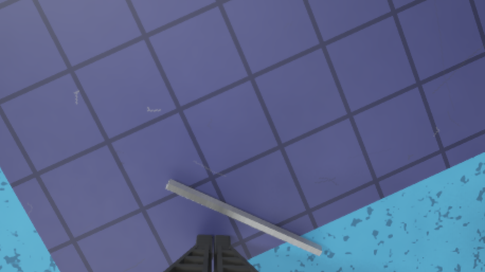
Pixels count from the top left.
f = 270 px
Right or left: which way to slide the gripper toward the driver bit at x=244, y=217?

right

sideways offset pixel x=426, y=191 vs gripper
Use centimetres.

right by 9.9

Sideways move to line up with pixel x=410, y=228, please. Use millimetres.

right by 92

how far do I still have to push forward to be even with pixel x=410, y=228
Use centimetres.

0.7

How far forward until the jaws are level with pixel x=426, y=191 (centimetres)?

0.5

